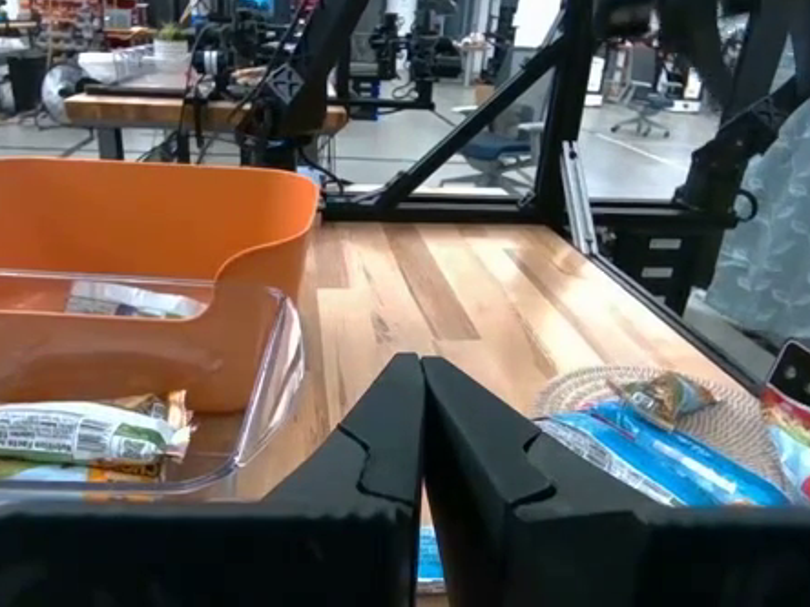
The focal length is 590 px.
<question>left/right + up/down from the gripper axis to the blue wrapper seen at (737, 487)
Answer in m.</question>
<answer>0.173 right, 0.143 down</answer>
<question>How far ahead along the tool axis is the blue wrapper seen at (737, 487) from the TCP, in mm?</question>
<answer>148</answer>
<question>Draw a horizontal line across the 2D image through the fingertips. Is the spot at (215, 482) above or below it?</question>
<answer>below</answer>
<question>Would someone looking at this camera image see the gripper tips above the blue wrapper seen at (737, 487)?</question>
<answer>yes</answer>
